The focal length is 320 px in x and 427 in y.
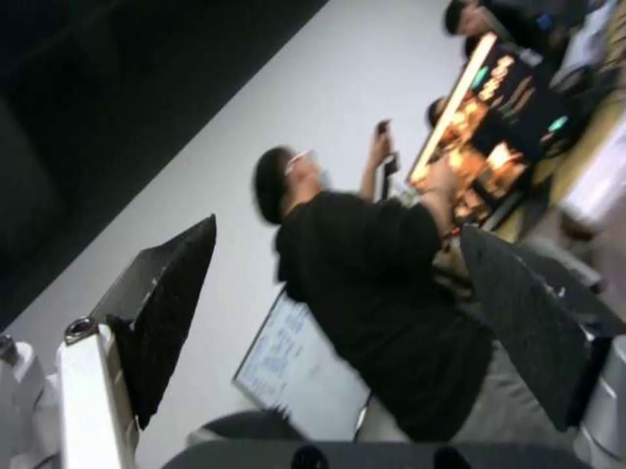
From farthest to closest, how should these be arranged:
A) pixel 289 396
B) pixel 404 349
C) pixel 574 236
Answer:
pixel 289 396
pixel 404 349
pixel 574 236

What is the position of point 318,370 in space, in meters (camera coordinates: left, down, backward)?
(-0.047, 0.764, -2.419)

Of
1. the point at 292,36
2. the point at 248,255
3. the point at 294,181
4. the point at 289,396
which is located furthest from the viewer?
the point at 292,36

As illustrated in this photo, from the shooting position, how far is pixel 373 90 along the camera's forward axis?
3.547m

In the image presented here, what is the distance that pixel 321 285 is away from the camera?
85.8cm

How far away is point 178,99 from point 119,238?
1222mm

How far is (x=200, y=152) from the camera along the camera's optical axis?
10.888 feet

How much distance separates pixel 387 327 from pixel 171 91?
3179 millimetres

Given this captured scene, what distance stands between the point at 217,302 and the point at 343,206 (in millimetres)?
2161

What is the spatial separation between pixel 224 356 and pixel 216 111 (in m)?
2.190

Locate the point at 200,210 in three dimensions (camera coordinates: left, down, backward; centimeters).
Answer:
(107.3, -18.9, -303.9)

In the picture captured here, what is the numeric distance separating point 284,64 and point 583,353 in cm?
401.8

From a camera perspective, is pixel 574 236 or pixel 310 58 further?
pixel 310 58

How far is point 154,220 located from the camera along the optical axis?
9.899 feet

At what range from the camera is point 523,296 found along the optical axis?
91 millimetres

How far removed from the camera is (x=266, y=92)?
142.36 inches

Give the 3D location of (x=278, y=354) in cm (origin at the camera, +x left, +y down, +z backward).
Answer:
(25.8, 67.4, -243.4)

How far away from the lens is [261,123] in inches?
135.80

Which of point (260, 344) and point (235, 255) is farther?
point (235, 255)

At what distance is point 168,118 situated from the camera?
3.324 metres

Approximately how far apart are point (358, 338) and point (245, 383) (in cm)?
171.3

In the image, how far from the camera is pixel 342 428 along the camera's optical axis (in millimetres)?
2279

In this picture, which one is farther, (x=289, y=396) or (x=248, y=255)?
(x=248, y=255)
